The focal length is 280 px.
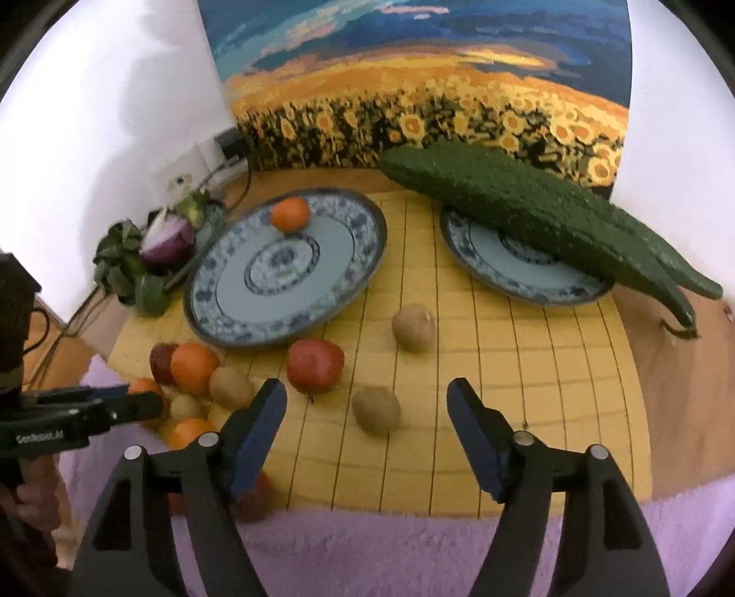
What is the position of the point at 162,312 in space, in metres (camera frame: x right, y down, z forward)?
(-0.204, 0.004, 0.225)

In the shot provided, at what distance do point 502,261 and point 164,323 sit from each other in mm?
296

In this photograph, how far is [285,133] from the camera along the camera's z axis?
1.055 ft

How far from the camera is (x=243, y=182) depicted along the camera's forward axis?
382 millimetres

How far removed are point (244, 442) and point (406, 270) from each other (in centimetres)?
15.7

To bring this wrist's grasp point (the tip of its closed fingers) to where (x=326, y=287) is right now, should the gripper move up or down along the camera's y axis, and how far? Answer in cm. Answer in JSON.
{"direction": "up", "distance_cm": 5.0}

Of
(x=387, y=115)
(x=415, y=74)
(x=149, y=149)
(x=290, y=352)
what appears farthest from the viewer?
(x=149, y=149)

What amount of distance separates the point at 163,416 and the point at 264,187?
1.041 feet

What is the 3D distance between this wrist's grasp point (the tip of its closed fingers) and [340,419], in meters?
0.032

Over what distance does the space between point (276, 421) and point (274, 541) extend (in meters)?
0.070

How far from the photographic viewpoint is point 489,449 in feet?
0.226

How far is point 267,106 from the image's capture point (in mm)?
291

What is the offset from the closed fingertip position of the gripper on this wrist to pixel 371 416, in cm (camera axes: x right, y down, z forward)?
(0.0, 1.6, 0.1)

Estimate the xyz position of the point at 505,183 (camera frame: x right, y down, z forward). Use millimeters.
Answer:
(92, -83, 161)

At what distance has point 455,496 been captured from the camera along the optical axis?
10.8 cm

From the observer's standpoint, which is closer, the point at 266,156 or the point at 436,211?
the point at 436,211

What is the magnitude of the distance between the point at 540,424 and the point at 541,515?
0.094 metres

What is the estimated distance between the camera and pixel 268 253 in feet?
0.764

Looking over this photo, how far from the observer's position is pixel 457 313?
16.9cm

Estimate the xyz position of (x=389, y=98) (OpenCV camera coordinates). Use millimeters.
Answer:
(21, -216, 234)

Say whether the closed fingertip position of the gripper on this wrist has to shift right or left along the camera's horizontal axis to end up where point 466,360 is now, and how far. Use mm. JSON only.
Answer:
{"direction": "right", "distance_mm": 53}

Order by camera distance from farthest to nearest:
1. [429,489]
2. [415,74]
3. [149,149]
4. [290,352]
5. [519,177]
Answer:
[149,149], [415,74], [519,177], [290,352], [429,489]

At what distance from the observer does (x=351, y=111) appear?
0.263 metres

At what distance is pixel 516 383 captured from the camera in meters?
0.135

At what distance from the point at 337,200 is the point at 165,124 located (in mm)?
329

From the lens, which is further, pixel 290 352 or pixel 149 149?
pixel 149 149
